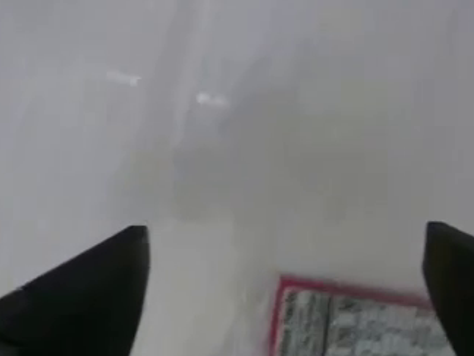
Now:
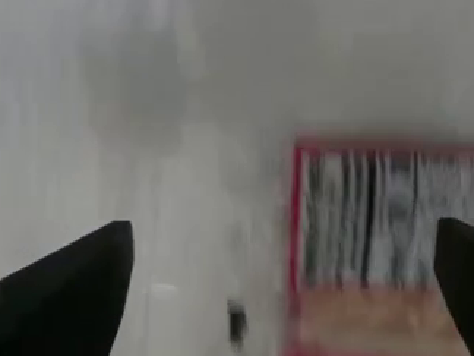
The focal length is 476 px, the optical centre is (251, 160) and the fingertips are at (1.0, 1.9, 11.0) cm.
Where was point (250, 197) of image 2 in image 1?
[243, 315]
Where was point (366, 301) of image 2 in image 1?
out of view
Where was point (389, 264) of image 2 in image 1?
out of view
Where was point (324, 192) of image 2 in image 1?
[294, 318]
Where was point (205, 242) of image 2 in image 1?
[206, 345]
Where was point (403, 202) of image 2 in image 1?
[348, 333]
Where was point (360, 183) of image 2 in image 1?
[320, 315]
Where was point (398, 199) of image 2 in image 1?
[345, 330]
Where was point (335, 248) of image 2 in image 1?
out of view
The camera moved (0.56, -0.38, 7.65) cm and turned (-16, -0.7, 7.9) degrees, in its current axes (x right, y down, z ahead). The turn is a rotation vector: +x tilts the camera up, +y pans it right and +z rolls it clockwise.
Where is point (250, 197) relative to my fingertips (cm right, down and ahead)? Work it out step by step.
Match in image 1: (243, 315)
Lens distortion: small
Without the rotation = (243, 315) rotated by (16, 0.7, -7.9) degrees = (261, 177)
Shift in y = 177 − 197 = -20 px
Pixels from centre = 177 − 160 = 17 px
Depth = (focal length × move down − pixels from centre × move ahead) ÷ shift = (476 × (-0.38) − 17 × 7.65) ÷ (-20) = (-180.88 − 130.05) ÷ (-20) = -310.93 ÷ (-20) = 15.5 cm
Right of the camera = (x − centre x) × depth ÷ focal length = (250 − 251) × 15.5 ÷ 476 = 0.0 cm
Down from the camera = (y − centre y) × depth ÷ focal length = (197 − 160) × 15.5 ÷ 476 = 1.2 cm
Offset = (right, down, depth) − fingertips = (0.0, 1.2, 15.5) − (1.0, 1.9, 11.0) = (-1.0, -0.7, 4.5) cm
Between the fingers? no
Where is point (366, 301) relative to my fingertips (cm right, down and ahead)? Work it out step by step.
Match in image 1: out of view, so can't triangulate
Estimated depth ≈ 16.7 cm
Right of the camera = (x − centre x) × depth ÷ focal length = (366 − 251) × 16.7 ÷ 476 = 4.0 cm
Down from the camera = (y − centre y) × depth ÷ focal length = (301 − 160) × 16.7 ÷ 476 = 4.9 cm
Offset = (right, down, depth) − fingertips = (4.0, 4.9, 16.7) − (1.0, 1.9, 11.0) = (3.0, 3.0, 5.7) cm
Between the fingers? no
